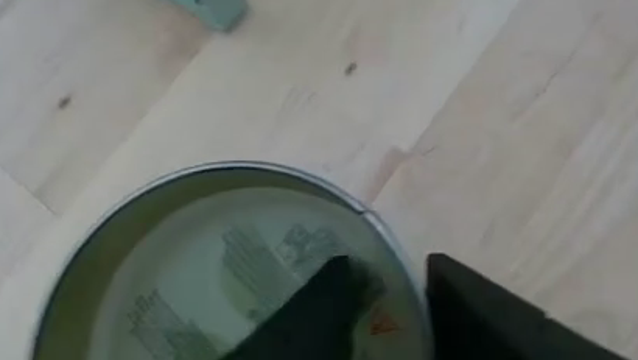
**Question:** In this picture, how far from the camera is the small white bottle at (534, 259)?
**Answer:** small white bottle not found

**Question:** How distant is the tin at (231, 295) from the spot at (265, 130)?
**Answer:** 9.1 centimeters

